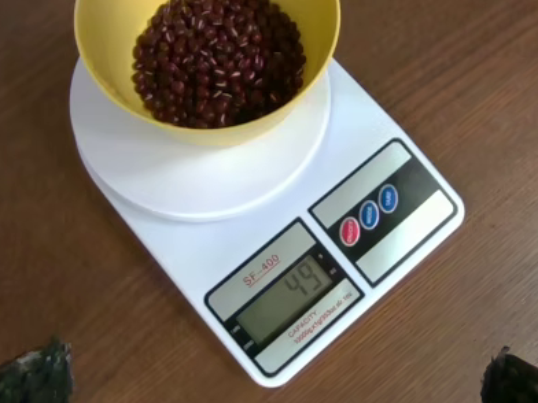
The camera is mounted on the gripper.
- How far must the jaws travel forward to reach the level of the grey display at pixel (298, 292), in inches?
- About 5in.
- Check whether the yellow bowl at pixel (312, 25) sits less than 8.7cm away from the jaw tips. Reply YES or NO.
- NO
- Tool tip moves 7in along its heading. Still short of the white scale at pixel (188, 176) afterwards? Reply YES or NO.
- NO
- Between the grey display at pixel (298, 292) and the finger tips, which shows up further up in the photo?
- The grey display at pixel (298, 292) is further up in the photo.
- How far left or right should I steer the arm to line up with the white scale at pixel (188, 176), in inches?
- Around 2in to the left.
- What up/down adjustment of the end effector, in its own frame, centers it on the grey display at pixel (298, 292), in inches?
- You'd move 3in down.
